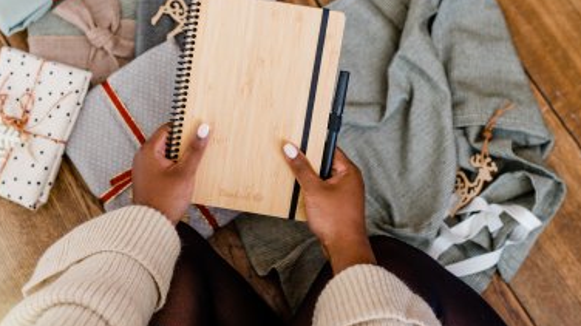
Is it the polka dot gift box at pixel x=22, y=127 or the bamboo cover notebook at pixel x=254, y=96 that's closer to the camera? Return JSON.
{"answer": "bamboo cover notebook"}

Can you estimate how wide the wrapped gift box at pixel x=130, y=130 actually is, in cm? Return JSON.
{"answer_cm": 16.2}

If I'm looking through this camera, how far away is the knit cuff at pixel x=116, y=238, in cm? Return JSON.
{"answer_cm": 76.7}

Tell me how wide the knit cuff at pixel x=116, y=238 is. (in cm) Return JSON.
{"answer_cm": 13.6}

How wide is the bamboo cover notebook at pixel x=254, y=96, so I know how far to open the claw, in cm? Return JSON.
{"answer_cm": 16.3}

